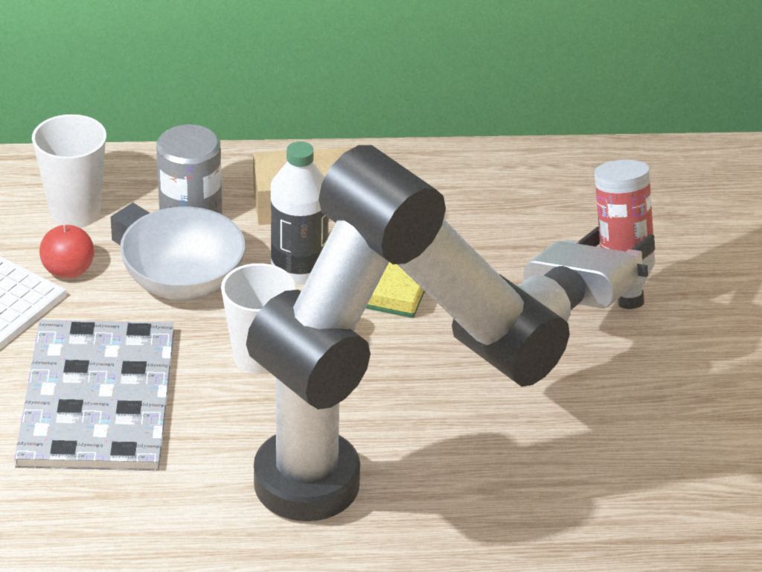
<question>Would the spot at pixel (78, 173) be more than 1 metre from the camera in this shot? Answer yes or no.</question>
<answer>Yes</answer>
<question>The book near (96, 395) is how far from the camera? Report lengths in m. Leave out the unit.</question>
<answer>2.35</answer>
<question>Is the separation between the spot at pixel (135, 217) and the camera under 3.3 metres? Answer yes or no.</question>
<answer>Yes</answer>
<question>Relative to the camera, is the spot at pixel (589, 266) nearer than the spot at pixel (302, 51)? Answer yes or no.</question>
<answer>Yes</answer>
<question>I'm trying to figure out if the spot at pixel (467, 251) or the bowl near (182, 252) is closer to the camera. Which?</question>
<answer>spot at pixel (467, 251)</answer>
